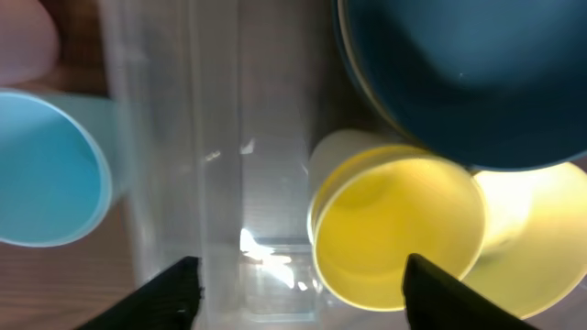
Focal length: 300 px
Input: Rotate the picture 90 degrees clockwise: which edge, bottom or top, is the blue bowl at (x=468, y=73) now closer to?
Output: bottom
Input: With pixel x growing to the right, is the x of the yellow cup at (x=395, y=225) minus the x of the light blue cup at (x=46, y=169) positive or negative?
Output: positive
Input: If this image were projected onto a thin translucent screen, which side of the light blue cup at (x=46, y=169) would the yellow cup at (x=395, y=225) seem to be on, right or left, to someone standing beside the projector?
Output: right
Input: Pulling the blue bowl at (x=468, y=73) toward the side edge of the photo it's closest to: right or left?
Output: right
